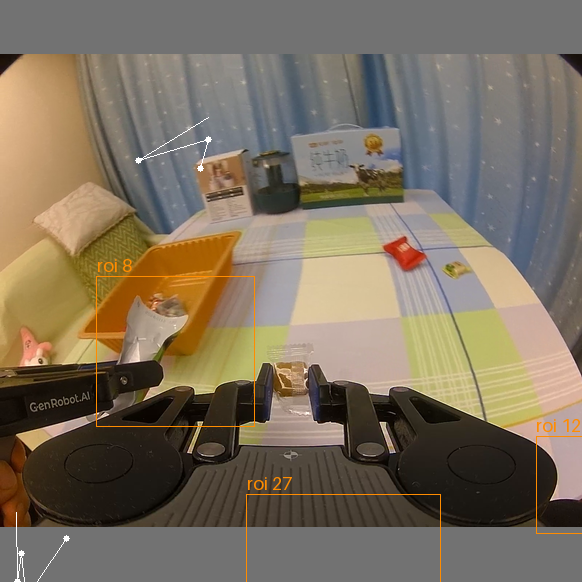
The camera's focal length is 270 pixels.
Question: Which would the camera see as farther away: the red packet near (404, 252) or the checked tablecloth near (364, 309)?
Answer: the red packet

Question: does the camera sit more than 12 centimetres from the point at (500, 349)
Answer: yes

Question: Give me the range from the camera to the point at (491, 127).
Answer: 52.0 centimetres

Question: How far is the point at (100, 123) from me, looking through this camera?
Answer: 102.7 centimetres

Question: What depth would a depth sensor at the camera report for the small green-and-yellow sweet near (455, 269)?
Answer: 37.6 centimetres

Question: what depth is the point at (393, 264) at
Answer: 43.0 centimetres

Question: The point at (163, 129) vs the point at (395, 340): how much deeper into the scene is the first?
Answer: 72.7 centimetres

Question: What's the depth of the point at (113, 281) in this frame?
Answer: 111.5 centimetres

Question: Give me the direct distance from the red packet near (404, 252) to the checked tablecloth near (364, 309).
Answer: 13.8 centimetres

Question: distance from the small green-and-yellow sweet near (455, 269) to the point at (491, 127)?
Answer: 61.4 centimetres

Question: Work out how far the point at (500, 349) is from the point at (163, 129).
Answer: 149.5 centimetres

